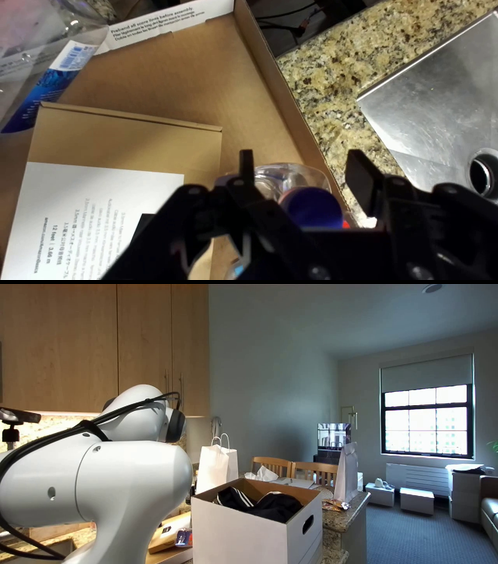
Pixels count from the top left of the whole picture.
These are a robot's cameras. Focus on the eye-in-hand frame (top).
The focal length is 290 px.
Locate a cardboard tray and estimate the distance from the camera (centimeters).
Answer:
[187,70], 33.4 centimeters

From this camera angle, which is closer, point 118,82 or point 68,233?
point 68,233

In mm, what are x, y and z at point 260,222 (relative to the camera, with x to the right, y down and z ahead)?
(3, 26, 90)

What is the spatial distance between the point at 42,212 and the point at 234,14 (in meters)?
0.288

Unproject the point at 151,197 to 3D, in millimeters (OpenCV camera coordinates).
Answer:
(-93, 54, 269)

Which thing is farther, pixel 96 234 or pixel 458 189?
pixel 96 234

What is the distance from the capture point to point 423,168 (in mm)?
543

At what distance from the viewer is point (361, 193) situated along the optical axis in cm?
14.7

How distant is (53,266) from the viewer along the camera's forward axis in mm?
237

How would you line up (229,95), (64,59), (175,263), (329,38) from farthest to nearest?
(329,38) → (229,95) → (64,59) → (175,263)

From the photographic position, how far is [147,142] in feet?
0.899

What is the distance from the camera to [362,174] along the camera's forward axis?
0.477 feet

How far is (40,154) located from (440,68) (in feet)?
2.245

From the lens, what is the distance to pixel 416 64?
0.575 metres

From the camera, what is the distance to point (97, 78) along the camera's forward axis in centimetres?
31.6

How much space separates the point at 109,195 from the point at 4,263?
89mm

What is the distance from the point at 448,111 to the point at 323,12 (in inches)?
38.22

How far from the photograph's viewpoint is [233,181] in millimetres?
124
